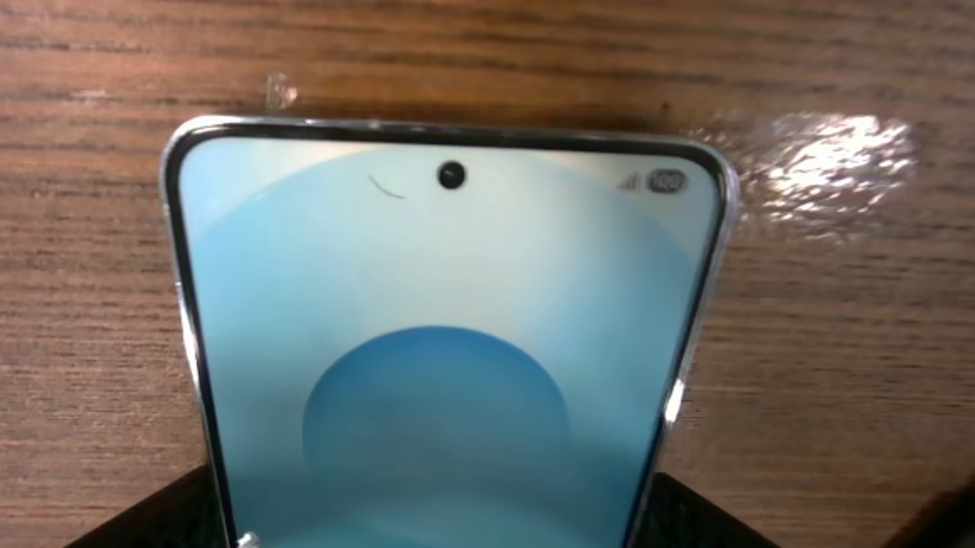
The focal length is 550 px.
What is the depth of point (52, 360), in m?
0.084
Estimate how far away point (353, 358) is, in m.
0.073
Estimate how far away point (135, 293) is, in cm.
8.0
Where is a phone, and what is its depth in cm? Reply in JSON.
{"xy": [446, 276], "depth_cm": 6.8}
